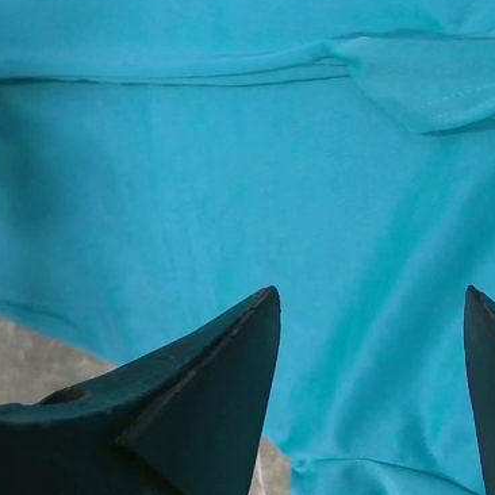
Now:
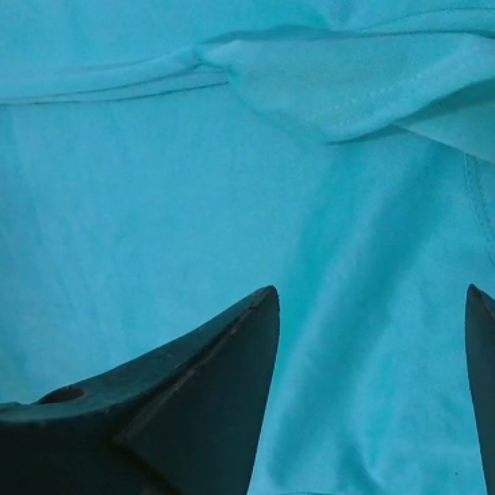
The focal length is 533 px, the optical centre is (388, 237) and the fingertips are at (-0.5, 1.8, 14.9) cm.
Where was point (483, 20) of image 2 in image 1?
out of view
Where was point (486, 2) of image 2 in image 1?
out of view
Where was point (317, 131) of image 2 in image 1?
[422, 120]
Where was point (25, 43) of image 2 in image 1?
[172, 33]
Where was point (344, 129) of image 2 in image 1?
[447, 118]
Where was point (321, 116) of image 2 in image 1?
[428, 107]
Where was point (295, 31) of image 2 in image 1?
[413, 34]
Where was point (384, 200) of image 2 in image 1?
[475, 189]
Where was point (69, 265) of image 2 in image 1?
[177, 231]
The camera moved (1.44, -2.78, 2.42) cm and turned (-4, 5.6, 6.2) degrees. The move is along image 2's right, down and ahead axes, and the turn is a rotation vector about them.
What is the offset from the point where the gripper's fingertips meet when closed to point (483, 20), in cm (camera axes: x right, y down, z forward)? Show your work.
In image 1: out of view, so can't triangulate
Depth by eye ~ 18.4 cm
Right of the camera = (x - centre x) * depth / focal length = (483 - 388) * 18.4 / 533 = 3.3 cm
Down from the camera = (y - centre y) * depth / focal length = (20 - 237) * 18.4 / 533 = -7.5 cm
Offset = (right, down, depth) - fingertips = (3.3, -7.5, 18.4) - (-0.5, 1.8, 14.9) = (3.8, -9.3, 3.5) cm
Between the fingers? no
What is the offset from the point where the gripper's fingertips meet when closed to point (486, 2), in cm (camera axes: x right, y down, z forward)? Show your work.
In image 1: out of view, so can't triangulate
Depth by eye ~ 18.5 cm
Right of the camera = (x - centre x) * depth / focal length = (486 - 388) * 18.5 / 533 = 3.4 cm
Down from the camera = (y - centre y) * depth / focal length = (2 - 237) * 18.5 / 533 = -8.2 cm
Offset = (right, down, depth) - fingertips = (3.4, -8.2, 18.5) - (-0.5, 1.8, 14.9) = (3.9, -10.0, 3.6) cm
Between the fingers? no
